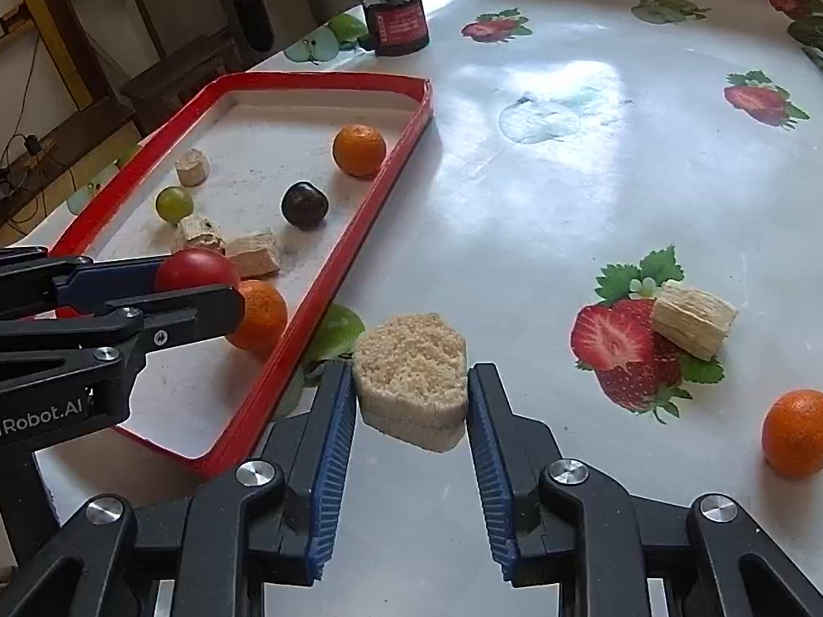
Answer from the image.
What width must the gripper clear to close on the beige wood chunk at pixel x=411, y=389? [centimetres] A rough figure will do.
That'd be about 3 centimetres.
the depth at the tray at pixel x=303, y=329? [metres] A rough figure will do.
It's 0.23 metres away.
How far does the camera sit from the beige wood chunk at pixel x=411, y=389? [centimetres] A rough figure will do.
The camera is 11 centimetres from the beige wood chunk at pixel x=411, y=389.
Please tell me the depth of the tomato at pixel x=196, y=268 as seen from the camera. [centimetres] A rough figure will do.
Roughly 18 centimetres.
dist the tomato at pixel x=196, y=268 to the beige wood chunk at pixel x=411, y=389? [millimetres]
They're about 105 millimetres apart.
